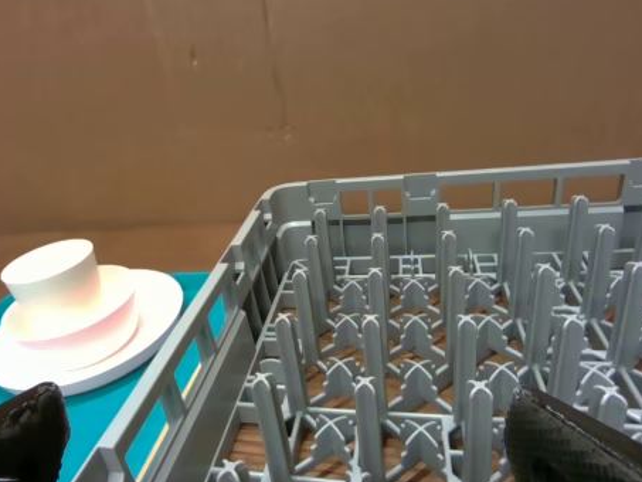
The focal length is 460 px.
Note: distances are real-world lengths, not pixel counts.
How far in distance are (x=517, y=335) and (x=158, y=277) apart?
0.34 metres

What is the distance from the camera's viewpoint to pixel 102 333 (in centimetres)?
37.2

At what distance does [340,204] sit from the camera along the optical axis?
45.3 centimetres

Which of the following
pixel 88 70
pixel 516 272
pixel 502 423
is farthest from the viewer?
pixel 88 70

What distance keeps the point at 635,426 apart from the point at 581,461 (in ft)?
0.84

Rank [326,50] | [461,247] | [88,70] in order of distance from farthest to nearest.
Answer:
[88,70], [326,50], [461,247]

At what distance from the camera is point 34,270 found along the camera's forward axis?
1.223ft

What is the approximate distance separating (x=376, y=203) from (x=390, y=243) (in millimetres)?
42

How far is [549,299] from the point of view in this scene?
1.031 ft

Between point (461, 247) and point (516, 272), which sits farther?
point (461, 247)

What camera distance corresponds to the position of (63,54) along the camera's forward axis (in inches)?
23.10

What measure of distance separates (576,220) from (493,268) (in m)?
0.08

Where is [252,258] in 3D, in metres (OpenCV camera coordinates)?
(-0.058, 0.015, 0.389)

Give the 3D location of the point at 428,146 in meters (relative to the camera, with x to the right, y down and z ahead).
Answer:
(0.130, -0.115, 0.572)

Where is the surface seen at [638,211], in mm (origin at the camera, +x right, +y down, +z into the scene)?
(273, -25, 417)

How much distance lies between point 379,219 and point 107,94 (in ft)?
1.41

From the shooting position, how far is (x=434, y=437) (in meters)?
0.28

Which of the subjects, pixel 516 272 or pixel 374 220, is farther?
pixel 374 220

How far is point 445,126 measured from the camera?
0.56 meters

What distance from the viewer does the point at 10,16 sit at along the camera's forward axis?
1.882 ft

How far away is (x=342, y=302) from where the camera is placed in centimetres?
42.1

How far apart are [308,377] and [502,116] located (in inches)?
15.06

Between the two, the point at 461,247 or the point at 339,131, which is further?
the point at 339,131
